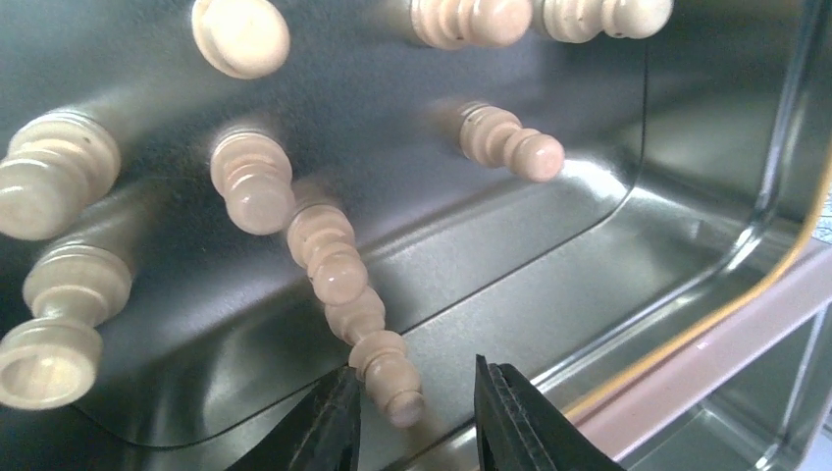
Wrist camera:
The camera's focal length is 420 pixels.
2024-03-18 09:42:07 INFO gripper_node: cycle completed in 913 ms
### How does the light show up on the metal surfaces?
It makes bright, glossy reflections, especially towards the right side.

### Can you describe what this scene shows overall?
The view looks into a shiny metal container holding several small, pale, turned pieces that look like wood. Two black gripper fingers reach in from the bottom edge. Part of the container's rim and another metal surface can be seen at the lower right.

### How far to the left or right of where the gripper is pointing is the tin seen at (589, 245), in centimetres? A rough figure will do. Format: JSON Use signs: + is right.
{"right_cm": 6}

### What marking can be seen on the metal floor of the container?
A thin dark line with rounded corners runs along it.

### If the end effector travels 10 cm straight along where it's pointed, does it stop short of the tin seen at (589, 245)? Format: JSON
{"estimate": false}

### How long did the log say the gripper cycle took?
The log says the cycle took 913 ms.

